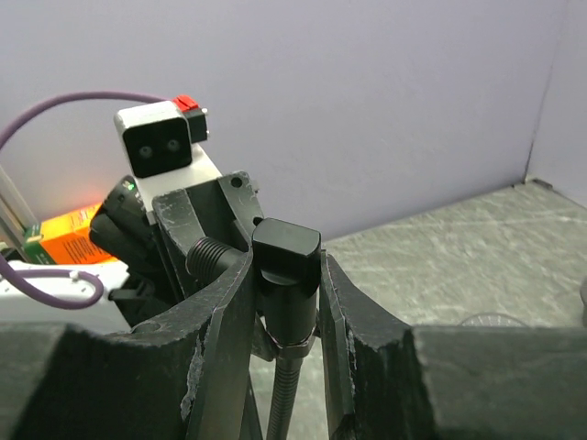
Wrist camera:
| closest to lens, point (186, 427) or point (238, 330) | Point (186, 427) |
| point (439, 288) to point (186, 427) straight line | 606 mm |
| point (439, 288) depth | 610 mm |
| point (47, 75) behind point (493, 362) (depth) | 477 mm |
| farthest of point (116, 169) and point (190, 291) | Point (116, 169) |
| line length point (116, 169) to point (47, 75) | 162 mm |
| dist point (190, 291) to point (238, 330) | 131 mm |
